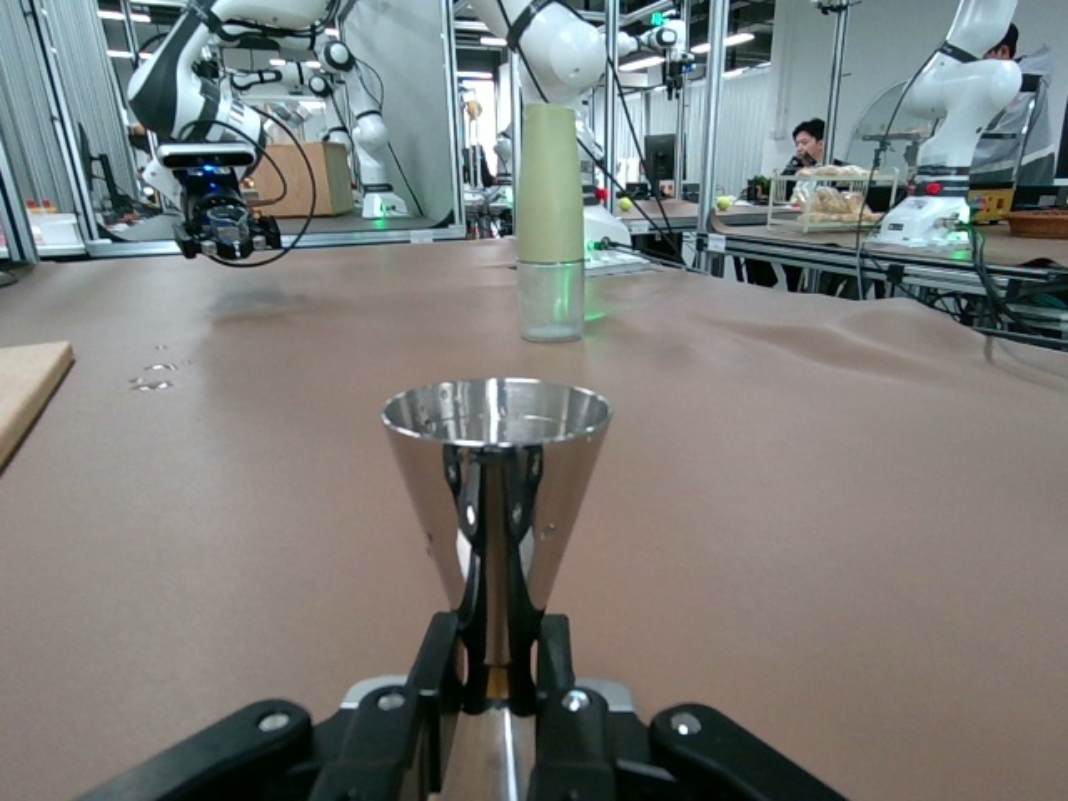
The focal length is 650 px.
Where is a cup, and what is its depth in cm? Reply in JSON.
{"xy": [551, 287], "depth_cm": 67.5}
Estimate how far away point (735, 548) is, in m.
0.31
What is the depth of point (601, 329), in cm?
73.5
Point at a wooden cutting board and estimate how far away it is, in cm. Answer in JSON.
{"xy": [30, 367], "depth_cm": 56.3}
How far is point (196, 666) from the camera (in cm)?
23.6
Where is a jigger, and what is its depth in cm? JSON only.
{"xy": [494, 454], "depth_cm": 11.3}
